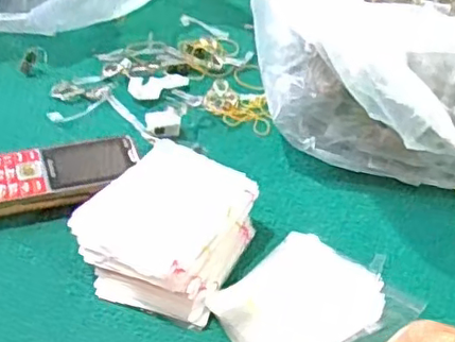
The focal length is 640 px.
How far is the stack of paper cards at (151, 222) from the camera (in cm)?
43.4
